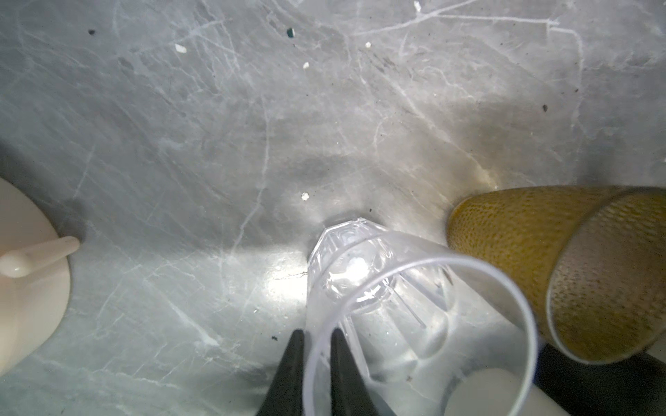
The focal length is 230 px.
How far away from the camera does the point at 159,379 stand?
16.2 cm

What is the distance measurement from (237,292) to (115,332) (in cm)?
8.2

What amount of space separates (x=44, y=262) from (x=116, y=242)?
3.0 cm

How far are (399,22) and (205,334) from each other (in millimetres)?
227

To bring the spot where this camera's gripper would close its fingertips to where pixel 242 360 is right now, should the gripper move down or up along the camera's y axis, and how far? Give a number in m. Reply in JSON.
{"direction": "down", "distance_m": 0.051}

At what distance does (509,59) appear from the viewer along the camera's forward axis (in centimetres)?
15.3

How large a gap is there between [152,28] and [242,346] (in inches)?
7.51

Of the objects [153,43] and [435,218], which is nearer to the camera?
[153,43]

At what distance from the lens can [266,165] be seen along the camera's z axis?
0.15m

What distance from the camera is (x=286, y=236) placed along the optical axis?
15.5 cm

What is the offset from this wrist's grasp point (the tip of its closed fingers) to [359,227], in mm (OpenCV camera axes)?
(28, -40, 66)

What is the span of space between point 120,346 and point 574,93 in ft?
1.16

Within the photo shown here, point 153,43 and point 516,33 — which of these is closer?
point 153,43

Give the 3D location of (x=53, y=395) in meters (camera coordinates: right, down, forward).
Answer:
(-0.179, 0.116, 0.155)

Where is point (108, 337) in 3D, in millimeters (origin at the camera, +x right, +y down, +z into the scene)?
(-139, 78, 153)

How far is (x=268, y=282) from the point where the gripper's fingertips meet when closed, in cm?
7.4

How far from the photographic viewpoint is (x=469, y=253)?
0.14m

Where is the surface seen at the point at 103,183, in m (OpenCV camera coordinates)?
(-0.127, -0.015, 0.136)

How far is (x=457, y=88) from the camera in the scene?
152 millimetres

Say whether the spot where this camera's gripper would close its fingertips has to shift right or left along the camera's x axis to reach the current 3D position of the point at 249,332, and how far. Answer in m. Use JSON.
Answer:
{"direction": "left", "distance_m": 0.049}

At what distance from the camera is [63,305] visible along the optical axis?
0.464ft

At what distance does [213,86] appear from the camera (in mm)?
134

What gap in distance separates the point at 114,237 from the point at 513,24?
0.28 meters

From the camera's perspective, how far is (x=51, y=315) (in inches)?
5.33
